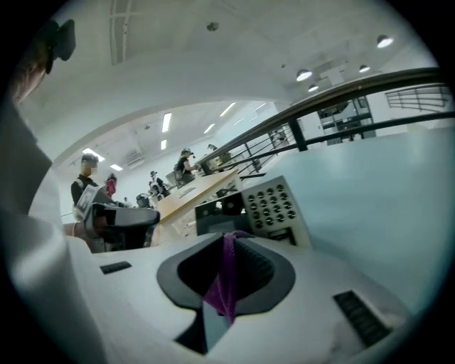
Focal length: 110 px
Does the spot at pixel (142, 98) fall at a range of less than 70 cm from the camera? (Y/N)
N
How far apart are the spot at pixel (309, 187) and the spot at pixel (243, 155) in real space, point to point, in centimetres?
It comes to 267.7 cm.
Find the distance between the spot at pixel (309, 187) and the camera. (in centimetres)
Roughly 24.8 cm.
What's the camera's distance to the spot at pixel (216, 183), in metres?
Somewhere near 0.885 m.
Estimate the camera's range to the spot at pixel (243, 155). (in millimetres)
Around 2828 mm.
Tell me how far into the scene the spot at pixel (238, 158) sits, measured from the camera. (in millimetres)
Estimated at 2692 mm.
